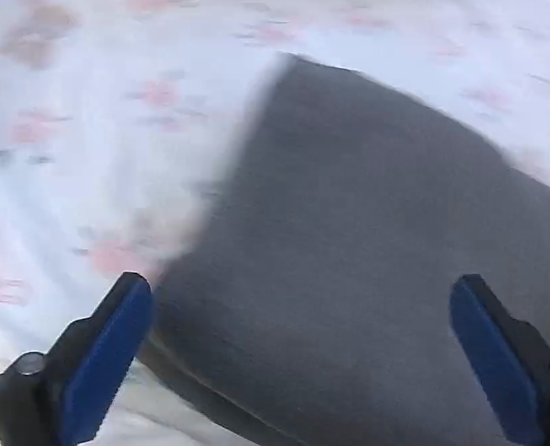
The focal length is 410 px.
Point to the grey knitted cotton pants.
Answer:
[365, 273]

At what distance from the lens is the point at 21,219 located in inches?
8.26

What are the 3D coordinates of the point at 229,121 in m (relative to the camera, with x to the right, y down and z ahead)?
(-0.030, -0.066, 0.266)

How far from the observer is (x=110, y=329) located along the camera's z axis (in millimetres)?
90

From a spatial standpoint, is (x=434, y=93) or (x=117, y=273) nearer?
(x=117, y=273)

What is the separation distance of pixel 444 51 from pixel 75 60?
1.043 feet

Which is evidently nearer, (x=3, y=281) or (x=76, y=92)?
(x=3, y=281)

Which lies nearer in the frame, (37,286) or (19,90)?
(37,286)

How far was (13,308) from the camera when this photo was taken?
19.4 centimetres

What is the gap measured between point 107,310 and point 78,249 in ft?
0.459

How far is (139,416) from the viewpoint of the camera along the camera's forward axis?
0.195 m

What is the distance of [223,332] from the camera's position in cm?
17.3

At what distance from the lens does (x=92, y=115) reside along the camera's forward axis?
0.794 ft

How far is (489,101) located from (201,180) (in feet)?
0.891

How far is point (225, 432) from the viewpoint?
20.4 centimetres

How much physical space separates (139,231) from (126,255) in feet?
0.053

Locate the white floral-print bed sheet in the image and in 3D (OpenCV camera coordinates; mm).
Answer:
(63, 112), at (-138, -67, 237)

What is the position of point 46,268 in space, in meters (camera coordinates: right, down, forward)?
(-0.128, 0.029, 0.207)

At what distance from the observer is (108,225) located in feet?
0.740
